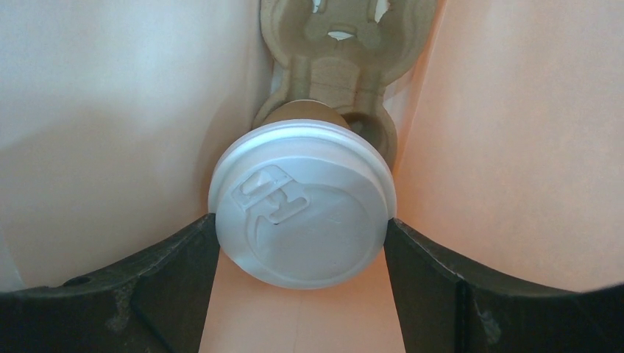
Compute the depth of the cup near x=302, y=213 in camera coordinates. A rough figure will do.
Its depth is about 139 mm.
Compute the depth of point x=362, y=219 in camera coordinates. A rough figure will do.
Its depth is about 138 mm.
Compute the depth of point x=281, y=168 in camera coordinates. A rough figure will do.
Its depth is about 128 mm.
